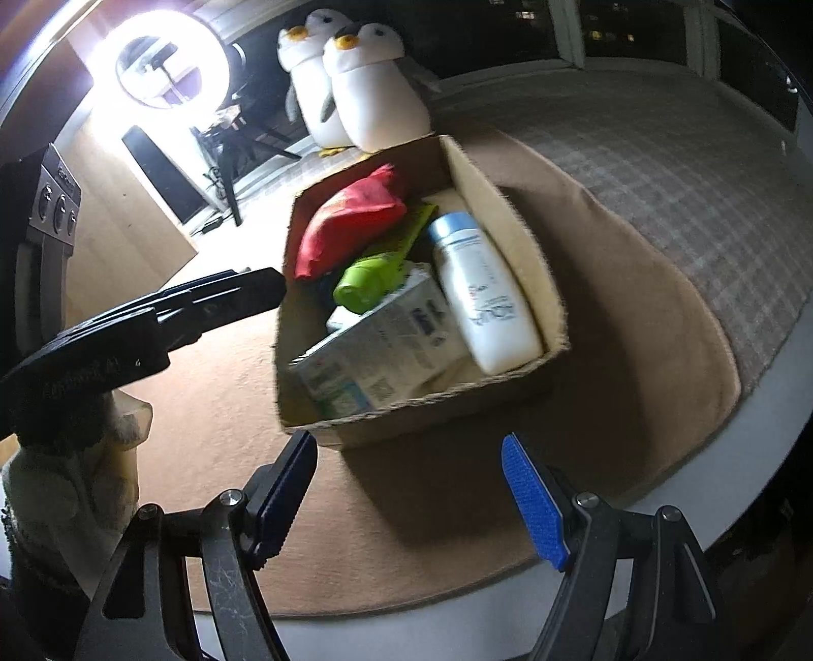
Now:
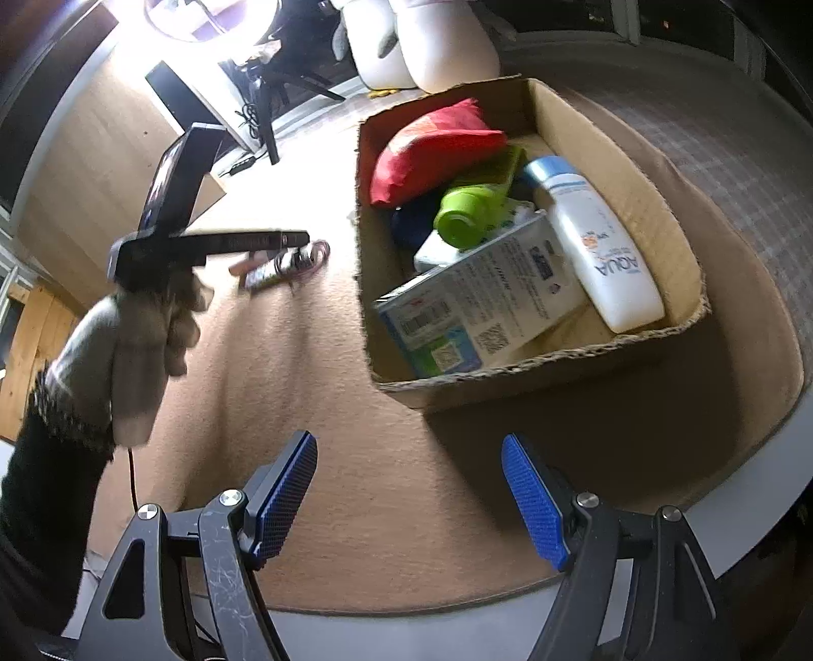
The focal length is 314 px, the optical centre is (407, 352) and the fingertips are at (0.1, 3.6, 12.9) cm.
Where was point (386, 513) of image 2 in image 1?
[311, 531]
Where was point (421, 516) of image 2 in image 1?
[339, 534]
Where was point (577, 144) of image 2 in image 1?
[477, 198]
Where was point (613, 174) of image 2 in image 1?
[501, 225]
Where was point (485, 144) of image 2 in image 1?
[384, 216]
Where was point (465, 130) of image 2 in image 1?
[366, 207]
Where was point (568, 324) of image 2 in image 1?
[455, 369]
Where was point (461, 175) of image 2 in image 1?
[371, 243]
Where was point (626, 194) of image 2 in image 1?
[511, 244]
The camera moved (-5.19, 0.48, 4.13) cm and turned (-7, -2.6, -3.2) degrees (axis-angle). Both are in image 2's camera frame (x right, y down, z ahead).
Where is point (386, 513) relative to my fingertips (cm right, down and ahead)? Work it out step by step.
In image 1: (311, 531)
Lens distortion: too large to triangulate
Depth by eye ~ 17.0 cm
Right of the camera ~ -1.3 cm
Down from the camera ~ 9.6 cm
From the fingertips = (right, down, depth) - fingertips = (-1.3, 9.6, 17.0) - (0.1, 3.6, 12.9) = (-1.4, 6.0, 4.1) cm
Between the fingers? no
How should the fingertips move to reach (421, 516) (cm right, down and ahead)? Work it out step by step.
In image 1: (339, 534)
Lens distortion: too large to triangulate
Depth by eye ~ 16.3 cm
Right of the camera ~ 0.8 cm
Down from the camera ~ 9.4 cm
From the fingertips = (right, down, depth) - fingertips = (0.8, 9.4, 16.3) - (0.1, 3.6, 12.9) = (0.7, 5.8, 3.4) cm
Between the fingers? no
